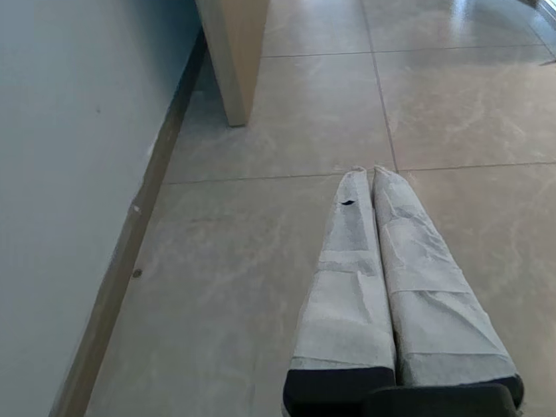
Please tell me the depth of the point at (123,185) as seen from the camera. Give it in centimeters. approximately 94.5cm
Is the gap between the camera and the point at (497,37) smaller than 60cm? nope
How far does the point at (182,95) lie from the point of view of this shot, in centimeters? approximately 131.1cm
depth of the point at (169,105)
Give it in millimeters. approximately 1236mm
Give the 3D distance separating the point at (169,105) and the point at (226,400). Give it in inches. approximately 32.0in
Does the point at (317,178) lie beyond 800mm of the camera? yep
